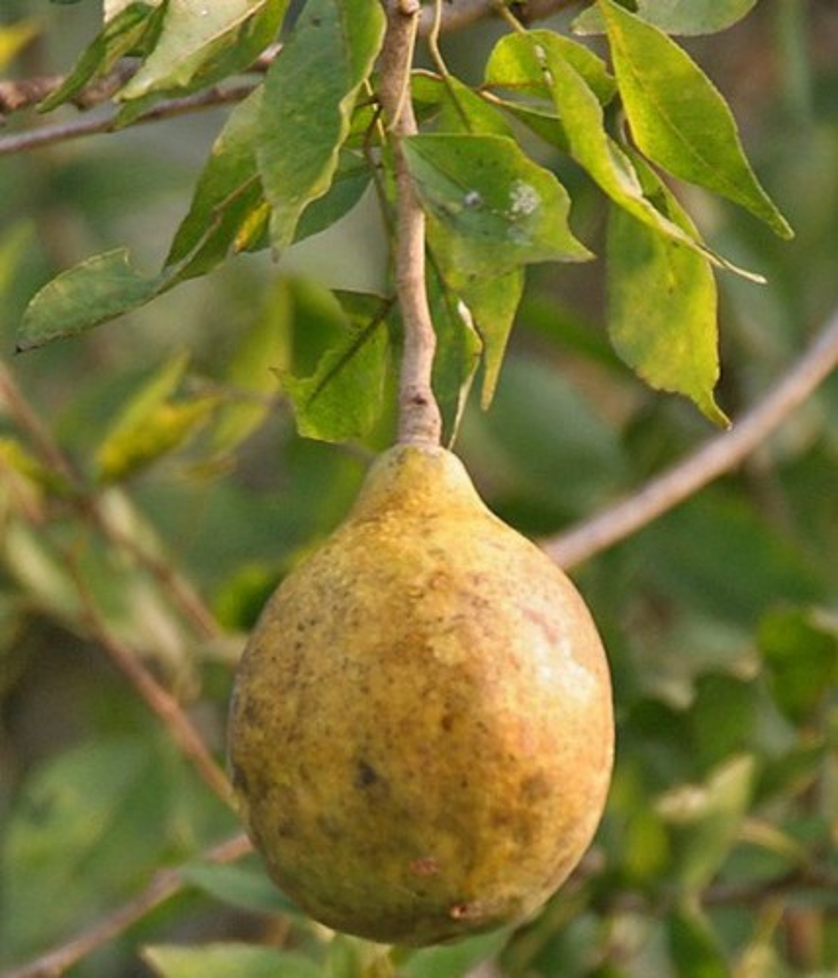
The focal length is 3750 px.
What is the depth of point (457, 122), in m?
0.834
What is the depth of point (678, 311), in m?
0.835
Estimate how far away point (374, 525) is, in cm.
79.2
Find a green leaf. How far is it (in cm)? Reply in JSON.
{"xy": [662, 304], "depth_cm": 83.6}
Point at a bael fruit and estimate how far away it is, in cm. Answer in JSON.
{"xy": [421, 716], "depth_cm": 74.4}
